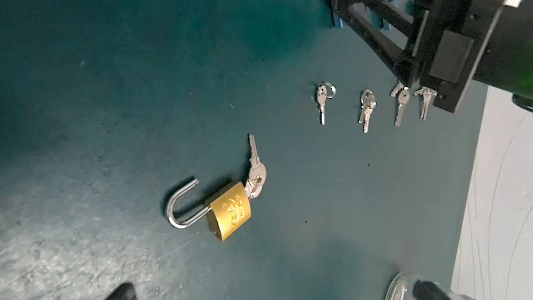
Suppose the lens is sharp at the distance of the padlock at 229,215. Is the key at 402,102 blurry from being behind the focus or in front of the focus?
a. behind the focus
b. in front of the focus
a. behind the focus
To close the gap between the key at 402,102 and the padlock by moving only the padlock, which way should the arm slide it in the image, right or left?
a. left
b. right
b. right
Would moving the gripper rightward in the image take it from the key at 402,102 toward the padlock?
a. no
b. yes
a. no
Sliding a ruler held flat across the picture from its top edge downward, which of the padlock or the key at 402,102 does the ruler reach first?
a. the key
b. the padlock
a. the key
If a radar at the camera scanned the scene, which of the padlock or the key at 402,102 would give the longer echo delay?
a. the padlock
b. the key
b. the key
